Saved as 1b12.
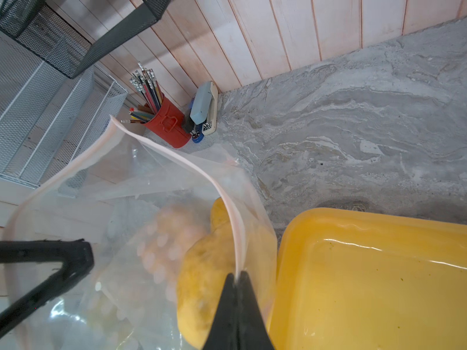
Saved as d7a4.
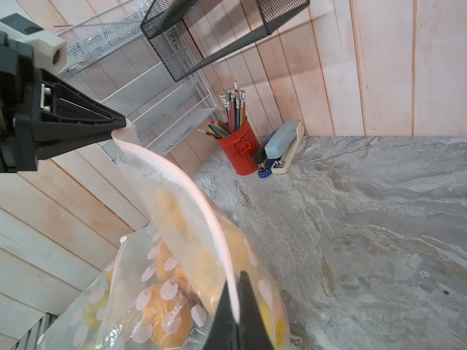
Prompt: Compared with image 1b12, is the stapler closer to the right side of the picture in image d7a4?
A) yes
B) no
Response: A)

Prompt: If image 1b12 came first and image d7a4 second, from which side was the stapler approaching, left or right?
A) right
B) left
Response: B)

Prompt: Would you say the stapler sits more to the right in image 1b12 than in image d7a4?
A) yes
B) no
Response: B)

